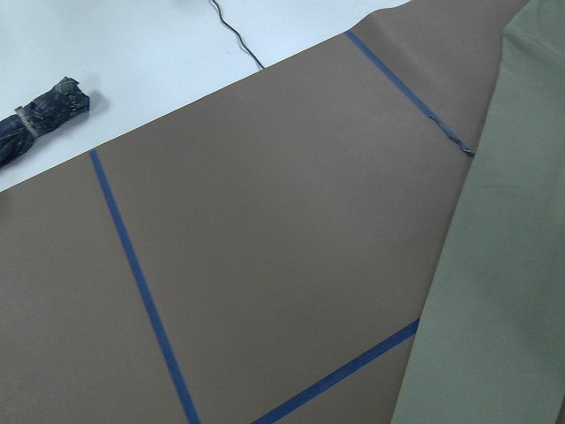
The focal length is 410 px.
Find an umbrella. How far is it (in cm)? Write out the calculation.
Pixel: (33, 119)
Edges: (26, 105), (45, 133)
Size in pixels = √((45 - 26)² + (133 - 105)²) = 34 px
Real size ≈ 5.3 cm
Distance from the camera = focal length × real size / size in pixels = 410 × 5.3 / 34 = 63.9 cm
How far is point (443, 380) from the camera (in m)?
0.379
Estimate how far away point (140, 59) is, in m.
0.770
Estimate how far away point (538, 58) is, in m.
0.552
